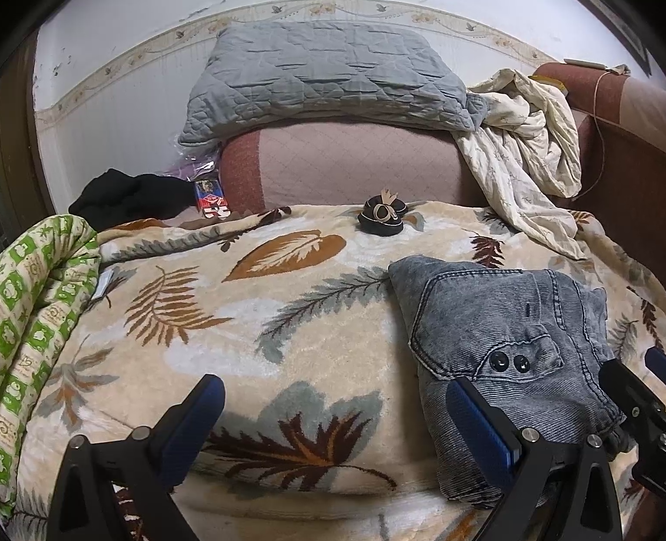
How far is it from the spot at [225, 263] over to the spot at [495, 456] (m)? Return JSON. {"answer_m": 0.367}
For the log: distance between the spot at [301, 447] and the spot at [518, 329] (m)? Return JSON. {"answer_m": 0.182}
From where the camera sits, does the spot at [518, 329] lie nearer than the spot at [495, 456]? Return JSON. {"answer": false}
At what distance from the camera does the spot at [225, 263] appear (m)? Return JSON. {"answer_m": 0.354}
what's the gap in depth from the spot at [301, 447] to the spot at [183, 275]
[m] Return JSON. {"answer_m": 0.174}
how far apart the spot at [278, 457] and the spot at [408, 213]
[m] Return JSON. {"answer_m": 0.417}
